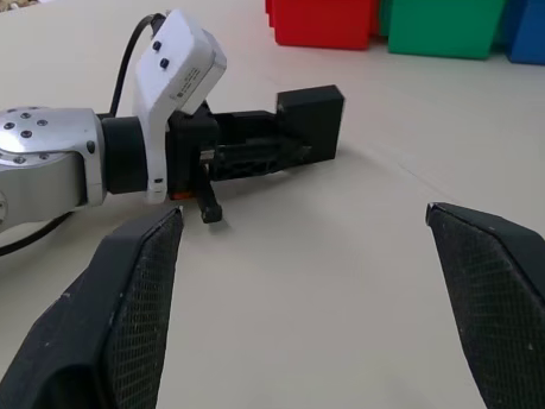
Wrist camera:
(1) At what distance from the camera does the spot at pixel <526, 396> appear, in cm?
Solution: 6.9 centimetres from the camera.
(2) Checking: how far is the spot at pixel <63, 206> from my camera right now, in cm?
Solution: I'd say 27.3 centimetres.
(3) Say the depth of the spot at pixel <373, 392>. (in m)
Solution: I'd say 0.230 metres.
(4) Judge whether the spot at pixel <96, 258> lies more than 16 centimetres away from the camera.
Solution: no
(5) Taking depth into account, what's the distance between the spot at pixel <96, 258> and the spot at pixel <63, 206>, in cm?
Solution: About 22.0 centimetres apart.
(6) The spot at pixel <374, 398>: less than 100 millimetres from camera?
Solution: no
